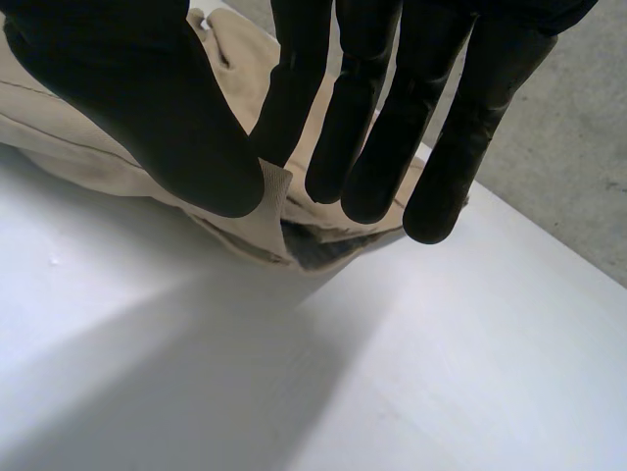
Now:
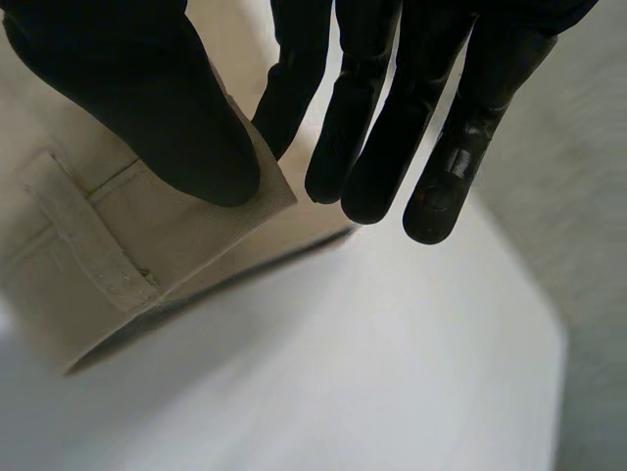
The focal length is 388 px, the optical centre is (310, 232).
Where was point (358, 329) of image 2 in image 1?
[540, 400]
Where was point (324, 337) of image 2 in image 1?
[518, 424]
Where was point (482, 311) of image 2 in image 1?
[624, 337]
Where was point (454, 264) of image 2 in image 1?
[567, 291]
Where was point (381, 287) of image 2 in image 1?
[528, 338]
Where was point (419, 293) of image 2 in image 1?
[563, 334]
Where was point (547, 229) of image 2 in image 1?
out of view
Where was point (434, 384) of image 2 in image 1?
out of view
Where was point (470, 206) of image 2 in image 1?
[538, 226]
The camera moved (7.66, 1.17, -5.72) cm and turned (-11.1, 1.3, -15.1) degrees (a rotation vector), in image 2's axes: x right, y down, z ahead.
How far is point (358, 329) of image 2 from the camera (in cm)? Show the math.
In image 1: (540, 400)
Lens distortion: small
Corrected for the turn = (540, 400) rotated by (11.1, -1.3, 15.1) degrees = (474, 363)
Shift in x = 474 - 358 = 116 px
Pixels from centre = 474 - 310 = 164 px
Depth = (focal length * move right - pixels from centre * move ahead) / shift = (388 * 7.66 - 164 * (-5.72)) / 116 = (2972.08 - (-938.08)) / 116 = 3910.16 / 116 = 33.7 cm
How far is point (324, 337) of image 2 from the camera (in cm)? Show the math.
In image 1: (518, 424)
Lens distortion: small
Corrected for the turn = (518, 424) rotated by (11.1, -1.3, 15.1) degrees = (448, 378)
Shift in x = 448 - 324 = 124 px
Pixels from centre = 448 - 310 = 138 px
Depth = (focal length * move right - pixels from centre * move ahead) / shift = (388 * 7.66 - 138 * (-5.72)) / 124 = (2972.08 - (-789.36)) / 124 = 3761.44 / 124 = 30.3 cm
